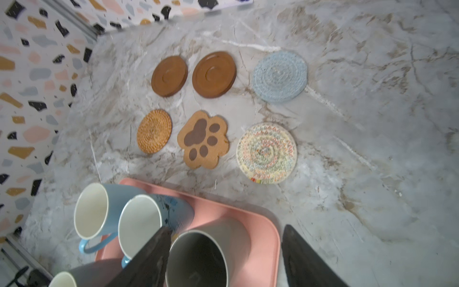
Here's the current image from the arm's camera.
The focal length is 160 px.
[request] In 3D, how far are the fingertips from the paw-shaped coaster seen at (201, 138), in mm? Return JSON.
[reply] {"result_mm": 260}
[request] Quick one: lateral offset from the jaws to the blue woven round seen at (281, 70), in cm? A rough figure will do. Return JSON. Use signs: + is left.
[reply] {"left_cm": -11}
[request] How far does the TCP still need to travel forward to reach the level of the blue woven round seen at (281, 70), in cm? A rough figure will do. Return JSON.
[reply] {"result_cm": 28}
